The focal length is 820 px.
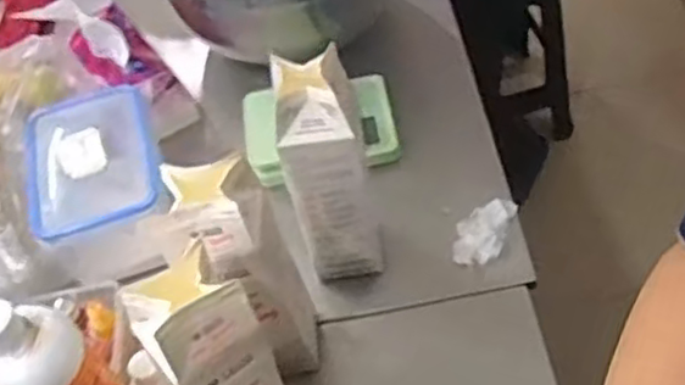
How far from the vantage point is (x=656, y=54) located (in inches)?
76.43

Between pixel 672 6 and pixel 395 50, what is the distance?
4.319 ft

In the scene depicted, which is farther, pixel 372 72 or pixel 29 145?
pixel 372 72

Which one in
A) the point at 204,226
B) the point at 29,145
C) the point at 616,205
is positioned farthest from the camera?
the point at 616,205

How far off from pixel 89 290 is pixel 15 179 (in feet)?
0.476

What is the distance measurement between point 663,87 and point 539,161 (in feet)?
1.269

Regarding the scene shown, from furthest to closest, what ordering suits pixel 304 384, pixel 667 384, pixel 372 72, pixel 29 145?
1. pixel 372 72
2. pixel 29 145
3. pixel 304 384
4. pixel 667 384

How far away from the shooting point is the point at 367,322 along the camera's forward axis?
0.828 meters

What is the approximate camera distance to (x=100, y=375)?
0.675m

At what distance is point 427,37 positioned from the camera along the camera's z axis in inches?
42.58

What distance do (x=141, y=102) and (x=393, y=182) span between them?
0.299 metres

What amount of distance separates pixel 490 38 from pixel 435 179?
1.029m

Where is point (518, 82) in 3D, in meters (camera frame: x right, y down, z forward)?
(0.424, -0.266, 1.948)

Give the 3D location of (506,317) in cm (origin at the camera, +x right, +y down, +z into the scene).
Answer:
(16.3, 12.5, 80.3)

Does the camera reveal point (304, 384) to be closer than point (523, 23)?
Yes

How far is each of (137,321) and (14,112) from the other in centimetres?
41.2

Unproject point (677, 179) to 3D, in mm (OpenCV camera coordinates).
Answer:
(724, -28, 1720)

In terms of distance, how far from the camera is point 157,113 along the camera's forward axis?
38.89 inches

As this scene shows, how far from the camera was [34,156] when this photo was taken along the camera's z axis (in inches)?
34.88

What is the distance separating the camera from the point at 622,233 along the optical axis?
1643 millimetres

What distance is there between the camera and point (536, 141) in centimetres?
179.5

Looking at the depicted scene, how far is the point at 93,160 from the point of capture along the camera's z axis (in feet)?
2.866

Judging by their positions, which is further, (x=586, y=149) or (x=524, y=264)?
(x=586, y=149)
